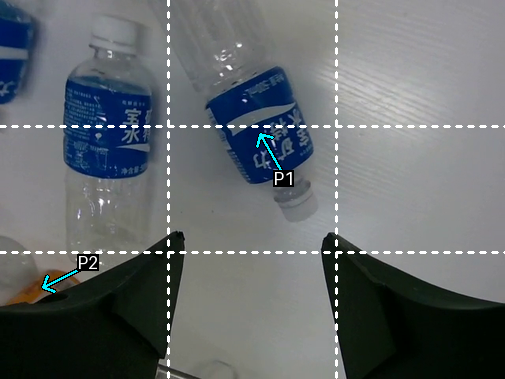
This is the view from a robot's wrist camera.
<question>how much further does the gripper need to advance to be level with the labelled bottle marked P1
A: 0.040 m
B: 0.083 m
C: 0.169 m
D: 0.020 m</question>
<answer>B</answer>
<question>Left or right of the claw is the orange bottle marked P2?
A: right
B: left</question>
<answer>B</answer>
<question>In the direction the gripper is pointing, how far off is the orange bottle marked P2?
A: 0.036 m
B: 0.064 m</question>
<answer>B</answer>
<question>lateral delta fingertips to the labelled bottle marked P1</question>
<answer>right: 0.005 m</answer>
